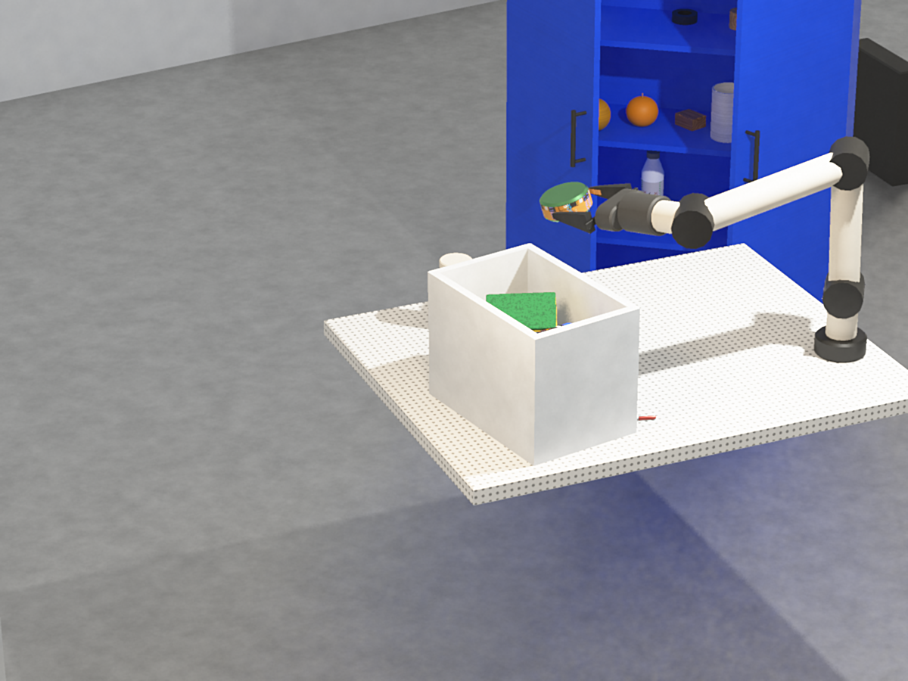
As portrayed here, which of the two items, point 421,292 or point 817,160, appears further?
point 421,292

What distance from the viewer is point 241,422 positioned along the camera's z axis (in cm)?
580.6

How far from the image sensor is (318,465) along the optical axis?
5.63 metres

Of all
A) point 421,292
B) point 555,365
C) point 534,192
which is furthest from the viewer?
point 421,292

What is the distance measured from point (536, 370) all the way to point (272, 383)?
1.92 metres

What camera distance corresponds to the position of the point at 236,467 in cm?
562.3

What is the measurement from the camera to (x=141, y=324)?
20.493 feet

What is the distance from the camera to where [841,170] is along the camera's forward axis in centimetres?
437.7

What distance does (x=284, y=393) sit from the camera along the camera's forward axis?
592.7cm

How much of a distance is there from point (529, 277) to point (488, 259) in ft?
0.31

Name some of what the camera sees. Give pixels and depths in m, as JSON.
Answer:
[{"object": "can", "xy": [565, 199], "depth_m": 4.503}]

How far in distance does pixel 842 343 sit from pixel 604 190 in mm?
474

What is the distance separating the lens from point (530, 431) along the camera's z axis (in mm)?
4184

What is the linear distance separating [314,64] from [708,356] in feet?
11.37

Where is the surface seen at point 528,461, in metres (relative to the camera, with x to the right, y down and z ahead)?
(0.116, 0.188, 4.212)

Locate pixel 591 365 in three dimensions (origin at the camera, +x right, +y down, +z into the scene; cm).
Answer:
(21.3, 3.9, 419.2)

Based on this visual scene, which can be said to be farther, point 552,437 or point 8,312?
point 8,312

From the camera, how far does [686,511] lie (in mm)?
5450
